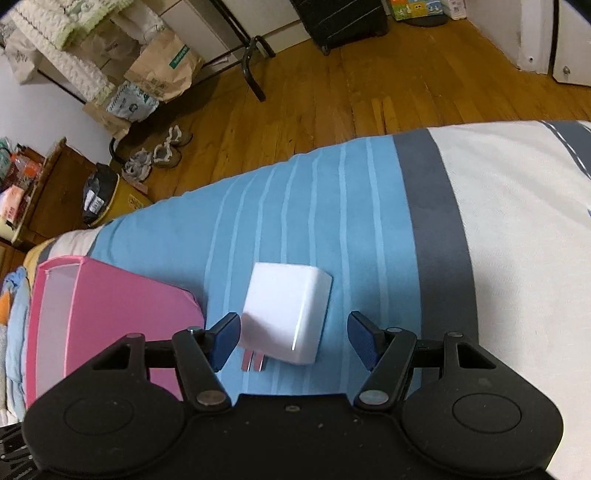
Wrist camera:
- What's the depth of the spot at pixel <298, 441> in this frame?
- Looks like 4.5 centimeters.
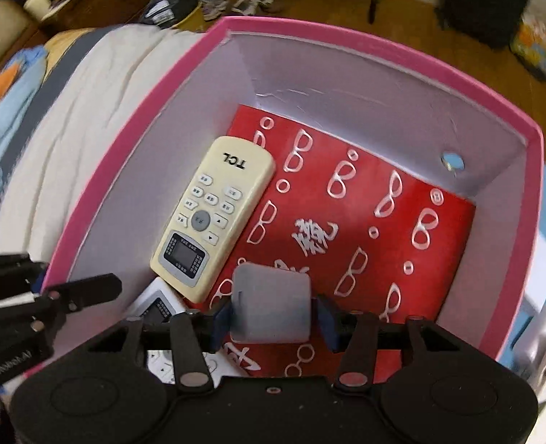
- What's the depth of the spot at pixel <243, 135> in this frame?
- Looks like 21.2 centimeters.
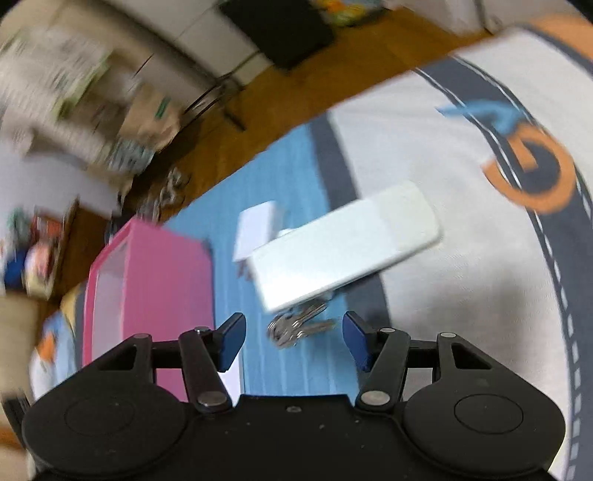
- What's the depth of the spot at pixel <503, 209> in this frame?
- Looks like 14.7 centimeters.
